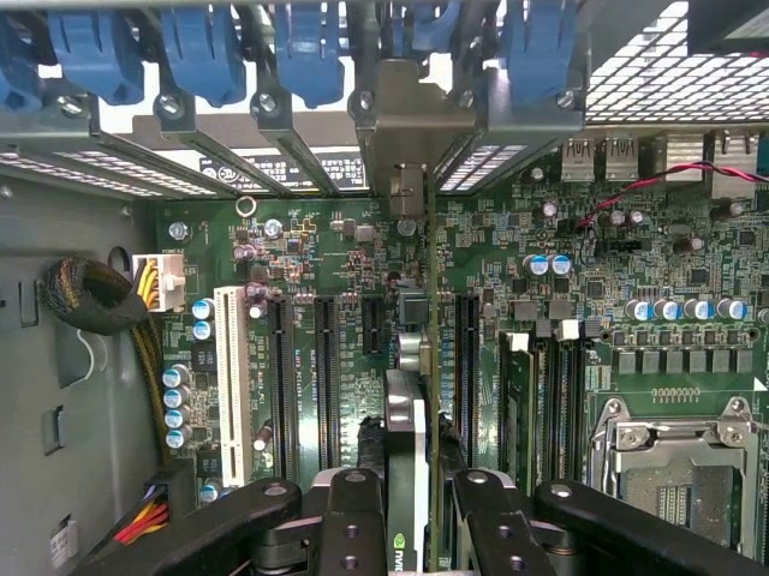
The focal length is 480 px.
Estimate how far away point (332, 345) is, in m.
0.21
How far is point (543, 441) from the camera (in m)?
0.21
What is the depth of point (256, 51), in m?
0.09
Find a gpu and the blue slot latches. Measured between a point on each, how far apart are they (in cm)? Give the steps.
Gpu: at (404, 480), depth ≈ 13.0 cm
Blue slot latches: at (309, 48), depth ≈ 8.4 cm
Offset across the image ≈ 9.7 cm
Depth offset = 13.0 − 8.4 = 4.6 cm
Total distance = √(offset across the image² + depth offset²) = √(9.7² + 4.6²) = 10.7 cm
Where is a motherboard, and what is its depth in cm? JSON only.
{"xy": [506, 301], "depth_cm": 20.9}
